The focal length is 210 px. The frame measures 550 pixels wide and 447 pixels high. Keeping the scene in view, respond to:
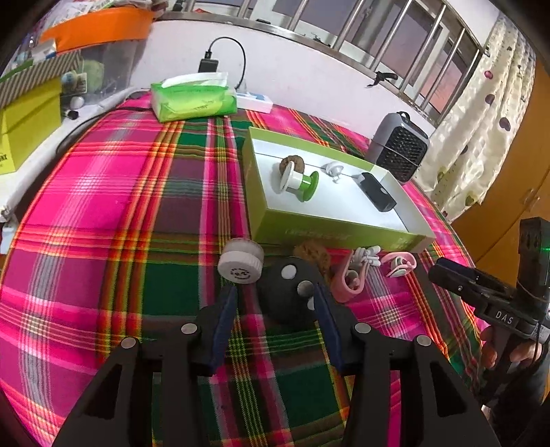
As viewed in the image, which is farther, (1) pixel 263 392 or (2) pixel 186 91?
(2) pixel 186 91

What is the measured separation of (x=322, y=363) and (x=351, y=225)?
107 mm

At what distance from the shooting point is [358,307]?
0.156 m

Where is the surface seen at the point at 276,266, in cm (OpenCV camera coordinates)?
(0.1, 2.1, 13.4)

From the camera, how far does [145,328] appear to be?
0.096 m

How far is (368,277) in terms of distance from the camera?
182 millimetres

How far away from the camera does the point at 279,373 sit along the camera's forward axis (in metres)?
0.106

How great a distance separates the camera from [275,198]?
0.678 feet

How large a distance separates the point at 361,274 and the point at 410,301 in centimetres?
8.6

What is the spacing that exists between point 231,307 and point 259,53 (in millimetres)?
583

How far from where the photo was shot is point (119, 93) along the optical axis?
31.0 cm

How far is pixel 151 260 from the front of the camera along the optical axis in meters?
0.124

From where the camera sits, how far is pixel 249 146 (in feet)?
0.677

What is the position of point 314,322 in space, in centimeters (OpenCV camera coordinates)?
(2.7, 6.1, 13.6)

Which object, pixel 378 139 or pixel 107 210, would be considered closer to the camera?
pixel 107 210

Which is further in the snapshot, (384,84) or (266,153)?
(384,84)

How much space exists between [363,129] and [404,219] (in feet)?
1.571

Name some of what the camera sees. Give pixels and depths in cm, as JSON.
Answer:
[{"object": "green-and-white spool", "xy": [298, 179], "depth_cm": 20.1}, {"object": "small white knob", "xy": [333, 169], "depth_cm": 27.0}, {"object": "brown walnut-like ball", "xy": [292, 162], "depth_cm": 20.0}, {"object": "white round cap", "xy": [241, 265], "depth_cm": 12.2}]
